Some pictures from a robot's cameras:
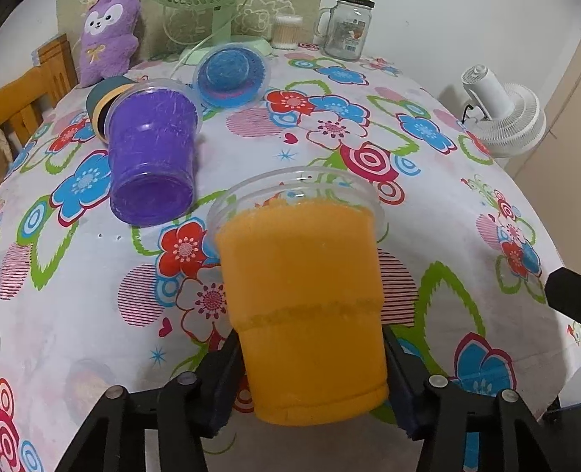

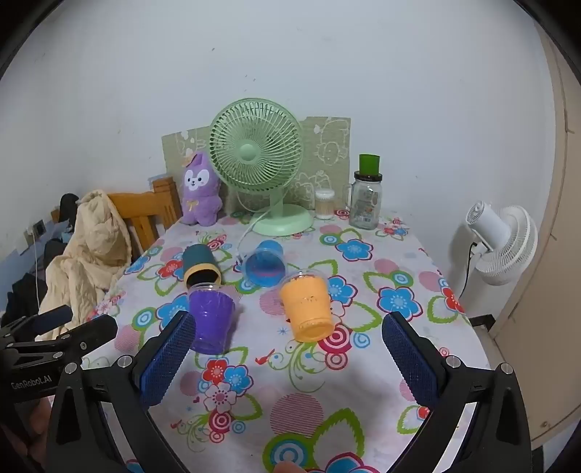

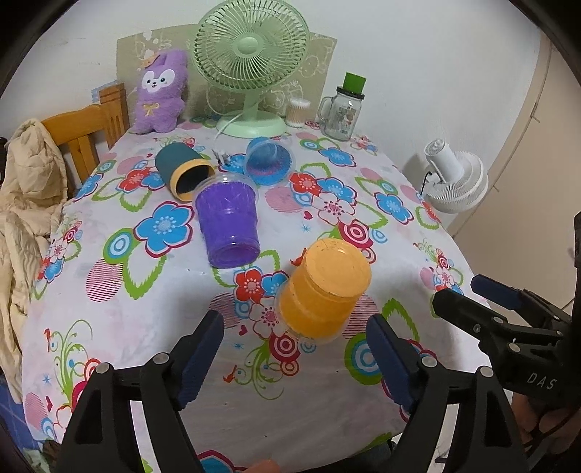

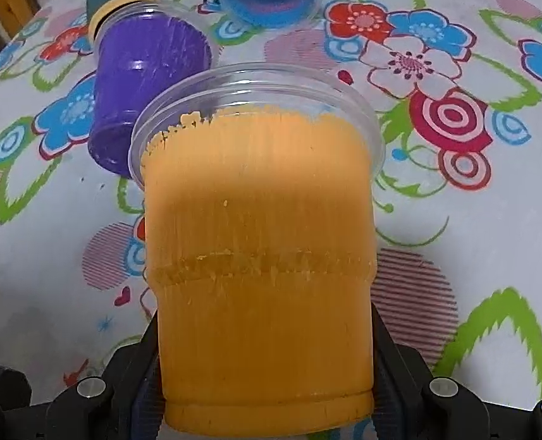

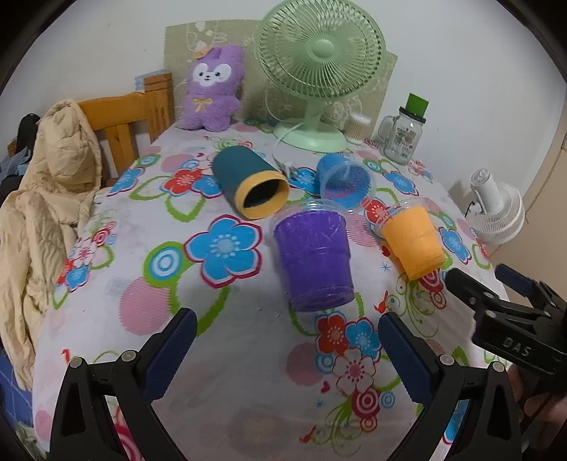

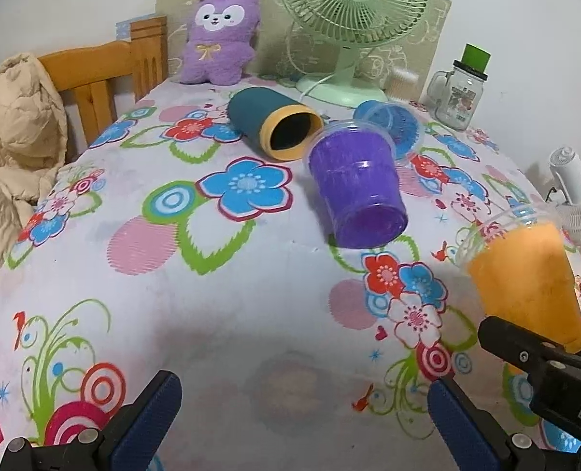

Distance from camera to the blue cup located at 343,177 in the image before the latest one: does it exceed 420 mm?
no
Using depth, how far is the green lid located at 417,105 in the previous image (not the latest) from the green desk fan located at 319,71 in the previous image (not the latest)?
271 mm
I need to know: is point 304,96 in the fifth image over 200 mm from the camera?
yes
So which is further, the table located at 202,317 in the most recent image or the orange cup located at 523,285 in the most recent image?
the table
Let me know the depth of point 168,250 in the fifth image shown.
213 mm
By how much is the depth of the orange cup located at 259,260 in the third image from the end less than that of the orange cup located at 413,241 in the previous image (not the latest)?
133 mm
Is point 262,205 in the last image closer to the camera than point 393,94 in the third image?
yes
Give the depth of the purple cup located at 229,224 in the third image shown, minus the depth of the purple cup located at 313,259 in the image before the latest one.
37 mm
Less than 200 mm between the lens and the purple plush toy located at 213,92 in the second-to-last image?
no
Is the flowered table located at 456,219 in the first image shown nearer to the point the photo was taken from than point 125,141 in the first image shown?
no
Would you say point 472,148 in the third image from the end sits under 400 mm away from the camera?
yes
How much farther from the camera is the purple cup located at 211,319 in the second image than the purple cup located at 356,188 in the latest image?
69 mm
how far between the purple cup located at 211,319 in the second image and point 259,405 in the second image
122 mm
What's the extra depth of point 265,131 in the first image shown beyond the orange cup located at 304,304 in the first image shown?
149 mm
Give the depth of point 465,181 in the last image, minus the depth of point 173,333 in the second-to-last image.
257 mm
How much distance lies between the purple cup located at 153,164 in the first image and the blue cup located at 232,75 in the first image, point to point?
198 mm
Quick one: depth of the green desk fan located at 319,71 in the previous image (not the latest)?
265 mm
